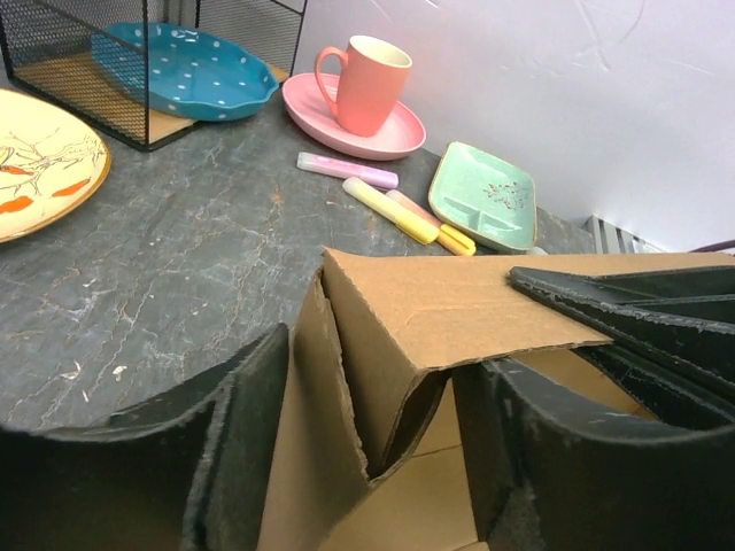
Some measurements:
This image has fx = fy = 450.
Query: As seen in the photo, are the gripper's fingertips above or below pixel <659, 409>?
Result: In the photo, the gripper's fingertips are above pixel <659, 409>.
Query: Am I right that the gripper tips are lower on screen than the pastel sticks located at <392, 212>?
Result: Yes.
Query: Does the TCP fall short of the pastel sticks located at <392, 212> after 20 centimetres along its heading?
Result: yes
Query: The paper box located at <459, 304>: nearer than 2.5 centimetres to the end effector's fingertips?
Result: no
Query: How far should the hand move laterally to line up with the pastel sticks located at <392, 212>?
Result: 21 millimetres right to line up with the pastel sticks located at <392, 212>.
